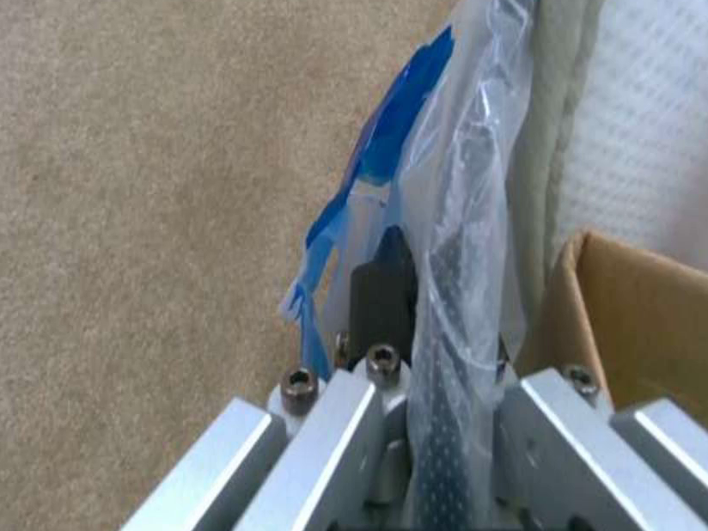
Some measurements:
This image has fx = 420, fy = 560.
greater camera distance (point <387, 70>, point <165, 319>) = point <387, 70>
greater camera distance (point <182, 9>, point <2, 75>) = point <182, 9>
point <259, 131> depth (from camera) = 433 mm
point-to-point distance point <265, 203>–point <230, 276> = 65 mm
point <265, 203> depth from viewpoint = 413 mm
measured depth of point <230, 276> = 386 mm
